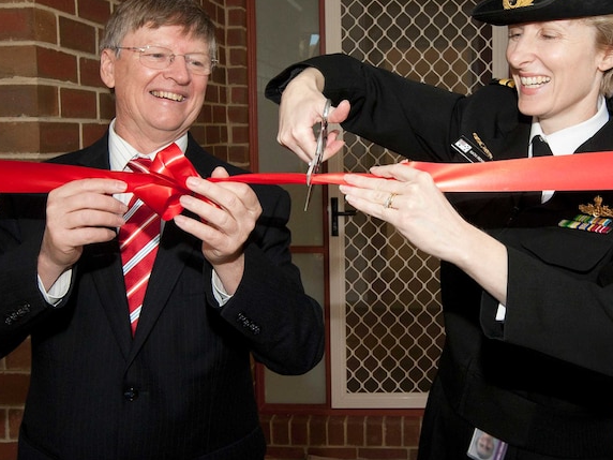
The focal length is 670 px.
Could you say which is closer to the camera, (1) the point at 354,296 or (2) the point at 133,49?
(2) the point at 133,49

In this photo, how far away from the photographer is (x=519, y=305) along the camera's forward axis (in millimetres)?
1070

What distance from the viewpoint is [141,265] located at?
1566mm

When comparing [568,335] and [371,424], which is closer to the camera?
[568,335]

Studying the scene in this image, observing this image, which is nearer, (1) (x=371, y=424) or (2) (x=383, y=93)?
(2) (x=383, y=93)

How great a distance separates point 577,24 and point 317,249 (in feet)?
9.94

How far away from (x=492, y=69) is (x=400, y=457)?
2.51 meters

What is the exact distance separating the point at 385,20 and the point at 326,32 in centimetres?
38

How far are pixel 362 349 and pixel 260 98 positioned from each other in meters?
1.77

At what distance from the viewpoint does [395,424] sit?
4294mm

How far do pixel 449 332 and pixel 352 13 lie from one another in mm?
2998

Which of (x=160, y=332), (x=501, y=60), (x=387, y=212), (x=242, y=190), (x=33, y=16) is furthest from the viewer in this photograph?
(x=501, y=60)

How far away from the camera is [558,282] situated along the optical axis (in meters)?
1.09

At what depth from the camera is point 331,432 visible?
4.35 meters

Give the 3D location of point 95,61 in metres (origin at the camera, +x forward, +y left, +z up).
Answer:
(2.53, 0.78, 0.62)

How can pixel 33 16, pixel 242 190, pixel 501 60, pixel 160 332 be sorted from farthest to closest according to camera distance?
pixel 501 60 > pixel 33 16 > pixel 160 332 > pixel 242 190

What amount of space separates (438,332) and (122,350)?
309cm

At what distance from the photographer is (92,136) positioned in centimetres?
252

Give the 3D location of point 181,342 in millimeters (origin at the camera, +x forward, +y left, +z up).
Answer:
(1547, 281, -254)

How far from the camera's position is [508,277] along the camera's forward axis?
1.07 meters

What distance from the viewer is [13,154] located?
7.38 feet

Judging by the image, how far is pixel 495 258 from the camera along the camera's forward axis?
3.50 feet

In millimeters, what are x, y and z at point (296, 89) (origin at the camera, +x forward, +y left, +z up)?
(1513, 22, 317)
